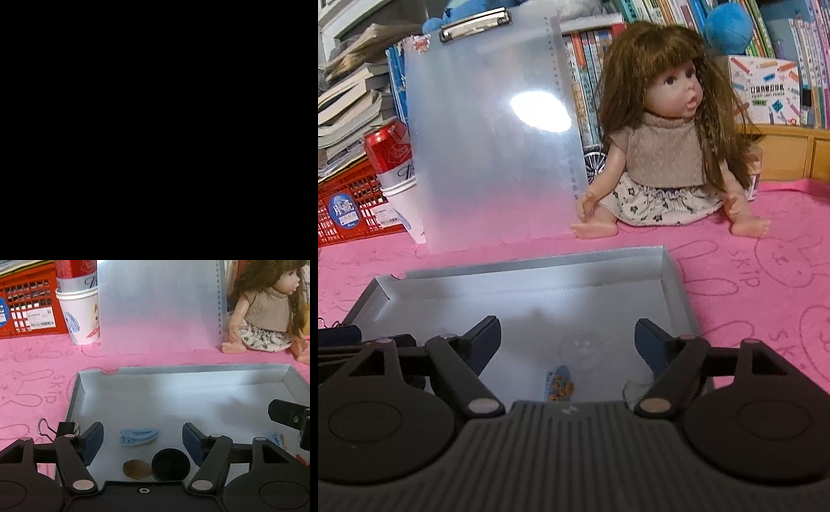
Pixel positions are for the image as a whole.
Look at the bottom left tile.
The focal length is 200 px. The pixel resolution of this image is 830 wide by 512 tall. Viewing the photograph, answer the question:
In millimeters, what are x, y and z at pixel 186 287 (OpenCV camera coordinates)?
(55, -166, 312)

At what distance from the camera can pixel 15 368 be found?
27.1cm

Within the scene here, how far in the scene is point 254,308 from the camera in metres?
0.33

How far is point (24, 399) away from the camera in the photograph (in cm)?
22.6

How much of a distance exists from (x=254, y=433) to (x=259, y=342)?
0.720 ft

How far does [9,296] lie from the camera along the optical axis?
0.30m

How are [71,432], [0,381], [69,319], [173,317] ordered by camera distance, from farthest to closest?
[173,317]
[69,319]
[0,381]
[71,432]

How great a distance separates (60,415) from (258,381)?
26.4cm

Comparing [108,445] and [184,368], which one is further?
[184,368]

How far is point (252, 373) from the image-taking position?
0.838 feet

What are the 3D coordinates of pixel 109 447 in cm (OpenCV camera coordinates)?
(-4.3, 6.0, 18.6)

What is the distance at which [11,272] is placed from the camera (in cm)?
25.3

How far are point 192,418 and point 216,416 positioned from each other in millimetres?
29

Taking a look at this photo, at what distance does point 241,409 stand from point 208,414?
45 mm

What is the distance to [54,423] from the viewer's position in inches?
8.01

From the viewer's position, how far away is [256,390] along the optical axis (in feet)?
0.83

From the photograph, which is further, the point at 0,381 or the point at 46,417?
the point at 0,381

